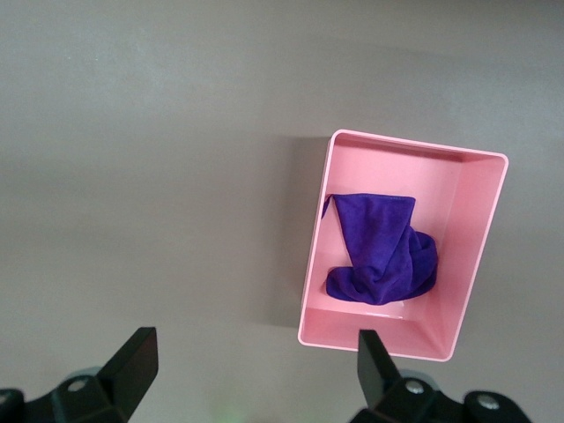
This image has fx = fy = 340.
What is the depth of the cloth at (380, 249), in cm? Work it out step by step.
Physical span ≈ 17.8 cm
Endpoints: (380, 195), (380, 304)
Span in pixels = 304 − 195 = 109 px
Distance from the camera = focal length × physical span ÷ span in pixels = 340 × 17.8 ÷ 109 = 55.5 cm
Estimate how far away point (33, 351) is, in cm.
63.3
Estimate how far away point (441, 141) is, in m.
0.545
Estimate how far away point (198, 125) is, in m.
0.538
